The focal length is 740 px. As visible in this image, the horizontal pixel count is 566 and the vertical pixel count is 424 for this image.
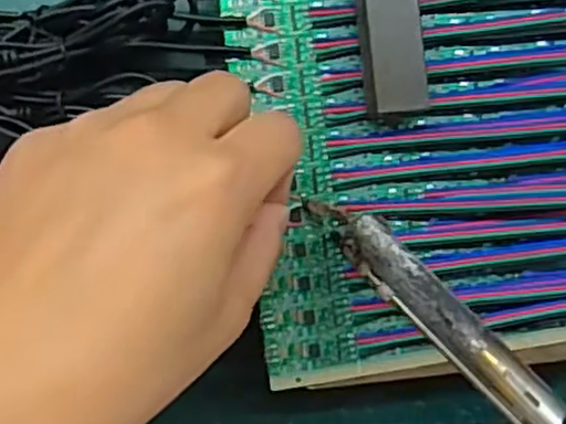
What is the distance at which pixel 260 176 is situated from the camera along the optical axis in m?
0.204

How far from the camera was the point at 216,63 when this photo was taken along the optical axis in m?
0.264

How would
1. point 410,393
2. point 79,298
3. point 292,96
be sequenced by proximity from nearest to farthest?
point 79,298 → point 292,96 → point 410,393

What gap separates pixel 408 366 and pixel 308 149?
86 millimetres

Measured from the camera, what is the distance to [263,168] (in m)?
0.205

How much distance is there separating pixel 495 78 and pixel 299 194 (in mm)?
87

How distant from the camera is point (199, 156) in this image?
19.3 centimetres

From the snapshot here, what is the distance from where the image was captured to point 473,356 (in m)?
0.219

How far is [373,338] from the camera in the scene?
0.271 meters

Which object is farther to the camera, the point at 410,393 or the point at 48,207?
the point at 410,393

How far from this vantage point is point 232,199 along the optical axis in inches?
7.67

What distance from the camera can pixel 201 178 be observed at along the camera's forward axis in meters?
0.191

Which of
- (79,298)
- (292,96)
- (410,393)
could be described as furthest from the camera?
(410,393)

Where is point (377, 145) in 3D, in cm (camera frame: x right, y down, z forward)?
(3.5, -2.5, 27.1)

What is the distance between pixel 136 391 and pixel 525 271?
15.6 centimetres

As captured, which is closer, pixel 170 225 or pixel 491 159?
pixel 170 225

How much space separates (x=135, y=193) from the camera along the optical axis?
0.611 feet

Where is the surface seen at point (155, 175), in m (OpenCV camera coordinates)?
(-0.032, -0.010, 0.189)

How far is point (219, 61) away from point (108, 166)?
0.089m

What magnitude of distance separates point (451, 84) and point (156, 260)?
14.2 cm

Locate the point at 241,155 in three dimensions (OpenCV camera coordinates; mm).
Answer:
(-11, -15, 198)

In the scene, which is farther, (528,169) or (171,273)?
(528,169)

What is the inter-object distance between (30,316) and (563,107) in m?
0.203
